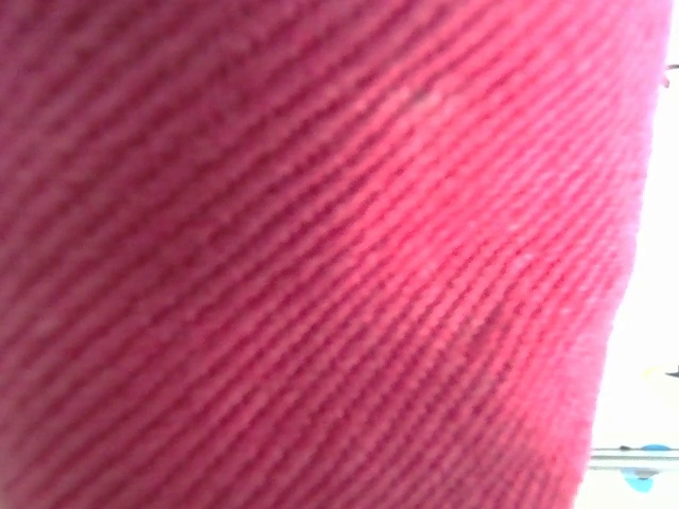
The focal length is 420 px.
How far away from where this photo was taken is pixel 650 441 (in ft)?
2.503

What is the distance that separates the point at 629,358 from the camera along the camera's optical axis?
55.6 centimetres

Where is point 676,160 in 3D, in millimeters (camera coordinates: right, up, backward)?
(263, 76, -319)

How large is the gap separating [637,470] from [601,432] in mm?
117

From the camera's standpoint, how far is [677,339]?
50.6cm

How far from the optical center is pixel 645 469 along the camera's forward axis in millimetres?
779

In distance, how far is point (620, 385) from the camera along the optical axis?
61.8cm

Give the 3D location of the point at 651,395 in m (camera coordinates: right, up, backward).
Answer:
(0.477, -0.208, -0.625)

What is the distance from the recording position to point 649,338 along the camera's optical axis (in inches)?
20.18

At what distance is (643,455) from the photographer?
2.586 feet

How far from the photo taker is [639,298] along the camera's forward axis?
454mm

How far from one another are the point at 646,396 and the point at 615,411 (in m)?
0.076

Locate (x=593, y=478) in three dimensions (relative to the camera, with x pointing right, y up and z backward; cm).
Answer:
(50.9, -44.0, -82.0)

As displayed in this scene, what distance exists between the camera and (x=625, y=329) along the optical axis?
19.87 inches
